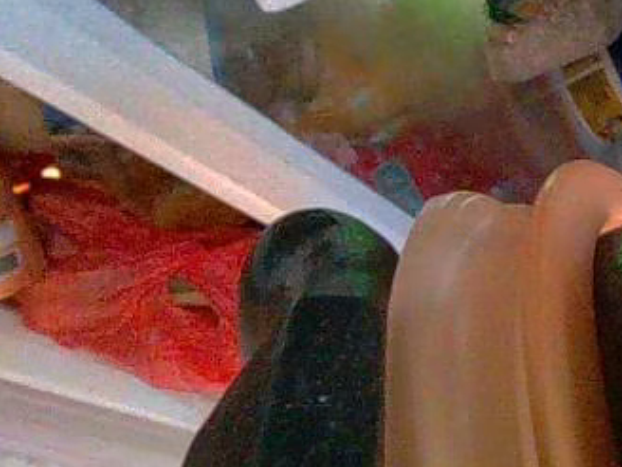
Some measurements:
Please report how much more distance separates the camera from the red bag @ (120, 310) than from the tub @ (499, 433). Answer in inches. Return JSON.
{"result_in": 13.0}
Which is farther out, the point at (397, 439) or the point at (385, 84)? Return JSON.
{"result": "point at (385, 84)"}
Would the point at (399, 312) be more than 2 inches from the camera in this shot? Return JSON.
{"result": true}
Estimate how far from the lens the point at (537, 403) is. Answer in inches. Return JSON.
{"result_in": 2.7}
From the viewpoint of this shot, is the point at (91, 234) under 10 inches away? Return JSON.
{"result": false}
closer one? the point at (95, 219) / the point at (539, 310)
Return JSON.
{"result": "point at (539, 310)"}
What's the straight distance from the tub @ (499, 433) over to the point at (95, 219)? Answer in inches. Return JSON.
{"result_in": 13.9}
